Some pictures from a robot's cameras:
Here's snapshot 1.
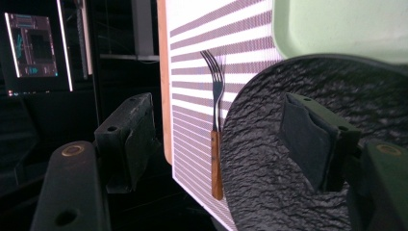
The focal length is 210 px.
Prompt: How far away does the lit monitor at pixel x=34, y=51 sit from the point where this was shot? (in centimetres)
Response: Estimated at 123.2 cm.

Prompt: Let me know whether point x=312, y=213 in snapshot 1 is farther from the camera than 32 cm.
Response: No

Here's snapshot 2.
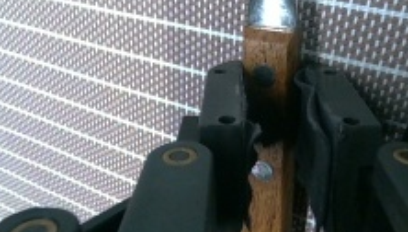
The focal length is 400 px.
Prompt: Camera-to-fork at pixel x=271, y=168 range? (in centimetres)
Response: About 9.6 cm from the camera.

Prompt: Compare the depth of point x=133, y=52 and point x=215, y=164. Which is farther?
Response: That's point x=133, y=52.

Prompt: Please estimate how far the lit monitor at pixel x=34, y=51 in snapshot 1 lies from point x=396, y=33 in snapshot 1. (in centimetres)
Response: Best guess: 161.4 cm.

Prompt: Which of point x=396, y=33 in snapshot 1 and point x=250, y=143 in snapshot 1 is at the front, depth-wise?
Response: Pretty sure it's point x=396, y=33 in snapshot 1.

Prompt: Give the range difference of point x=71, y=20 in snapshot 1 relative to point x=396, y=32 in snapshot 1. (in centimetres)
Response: By about 115.0 cm.

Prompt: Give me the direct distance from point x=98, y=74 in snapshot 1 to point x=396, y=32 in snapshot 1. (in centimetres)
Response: Somewhere around 123.8 cm.

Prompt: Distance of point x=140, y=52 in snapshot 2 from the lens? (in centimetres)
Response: Close to 12.4 cm.

